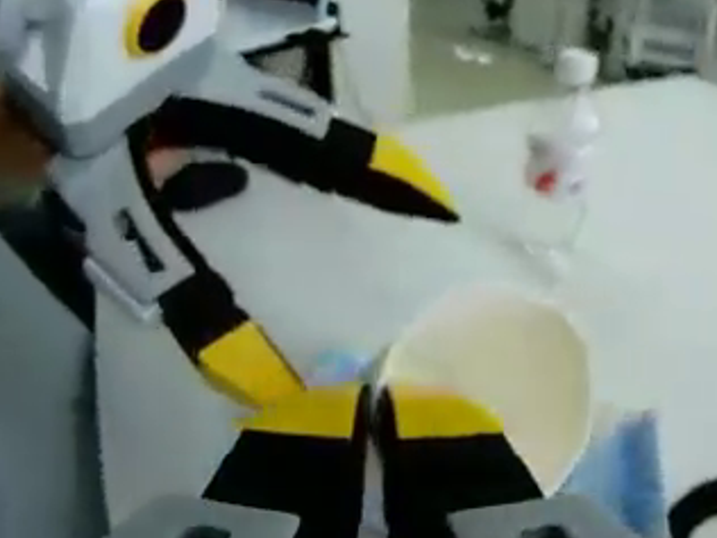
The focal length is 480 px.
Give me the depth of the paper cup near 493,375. 0.133 m
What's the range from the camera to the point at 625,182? 0.499 m
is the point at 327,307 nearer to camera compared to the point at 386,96 Yes
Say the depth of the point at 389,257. 0.415 m
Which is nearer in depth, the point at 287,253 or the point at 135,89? The point at 135,89
